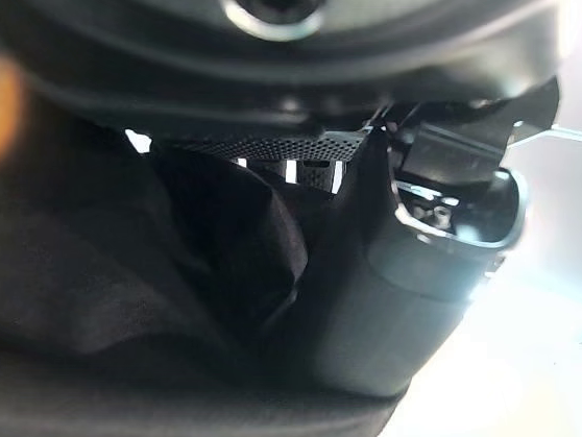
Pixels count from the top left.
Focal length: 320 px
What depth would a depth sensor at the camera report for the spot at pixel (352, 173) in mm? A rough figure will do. ~74 millimetres
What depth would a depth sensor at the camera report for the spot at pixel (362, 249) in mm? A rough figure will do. ~67 millimetres
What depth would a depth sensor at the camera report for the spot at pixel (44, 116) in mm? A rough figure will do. ~69 millimetres
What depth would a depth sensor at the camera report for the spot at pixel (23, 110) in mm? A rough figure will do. ~66 millimetres
